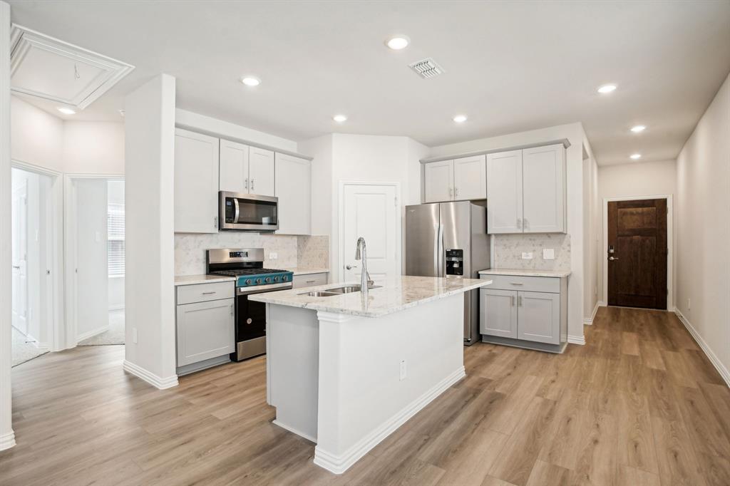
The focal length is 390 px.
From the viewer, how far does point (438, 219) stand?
4.69 metres

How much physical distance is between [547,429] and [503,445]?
1.29 ft

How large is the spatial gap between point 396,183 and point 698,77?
3.03 metres

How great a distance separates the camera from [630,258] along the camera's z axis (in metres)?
6.91

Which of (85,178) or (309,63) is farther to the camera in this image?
(85,178)

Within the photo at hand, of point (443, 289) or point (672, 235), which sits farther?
point (672, 235)

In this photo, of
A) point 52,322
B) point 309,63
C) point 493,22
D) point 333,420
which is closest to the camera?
point 333,420

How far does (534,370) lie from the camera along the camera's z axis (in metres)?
3.59

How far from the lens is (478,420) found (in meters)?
2.59

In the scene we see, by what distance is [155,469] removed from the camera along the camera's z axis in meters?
2.04

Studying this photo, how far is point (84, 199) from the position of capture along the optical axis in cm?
482

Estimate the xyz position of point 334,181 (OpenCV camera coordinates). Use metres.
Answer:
(-0.38, -0.78, 4.89)

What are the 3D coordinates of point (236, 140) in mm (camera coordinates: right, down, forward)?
(-1384, -1100, 4160)

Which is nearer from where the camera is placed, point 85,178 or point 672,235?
point 85,178

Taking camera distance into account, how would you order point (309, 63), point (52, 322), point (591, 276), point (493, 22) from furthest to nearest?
point (591, 276), point (52, 322), point (309, 63), point (493, 22)

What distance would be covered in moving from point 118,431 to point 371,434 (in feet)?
5.28

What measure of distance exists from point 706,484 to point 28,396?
4.44 meters

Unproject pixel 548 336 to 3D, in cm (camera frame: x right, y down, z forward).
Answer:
(197, 100, 414)

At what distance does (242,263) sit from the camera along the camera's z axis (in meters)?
4.55

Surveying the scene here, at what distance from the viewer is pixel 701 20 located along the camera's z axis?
2406 millimetres

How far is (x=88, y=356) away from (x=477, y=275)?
4379 millimetres

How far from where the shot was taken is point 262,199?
440 cm

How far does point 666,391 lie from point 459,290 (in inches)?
77.0
